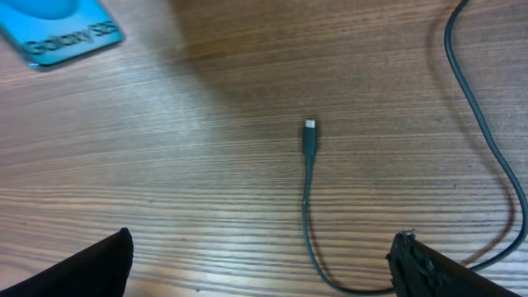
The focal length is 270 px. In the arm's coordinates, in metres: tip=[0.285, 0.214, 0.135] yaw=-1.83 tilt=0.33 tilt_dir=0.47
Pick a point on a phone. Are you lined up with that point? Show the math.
Phone: at (55, 30)
Where the gripper would land: (299, 158)
Offset right in the picture ≈ -0.147 m
Offset up in the picture ≈ 0.094 m
Picture right, in the arm's axes = (cos(yaw), sin(yaw)) = (cos(-1.83), sin(-1.83)) = (-0.256, -0.967)
Picture up, in the arm's axes = (-sin(yaw), cos(yaw)) = (0.967, -0.256)
Move = offset right · picture right + offset up · picture up = -0.147 · (-0.256, -0.967) + 0.094 · (0.967, -0.256) = (0.129, 0.118) m
New position = tip + move = (0.285, 0.214) + (0.129, 0.118) = (0.414, 0.332) m
Length of the move = √(0.129² + 0.118²) = 0.175 m
Lined up (within 0.02 m)? 0.175 ≥ 0.02, so no
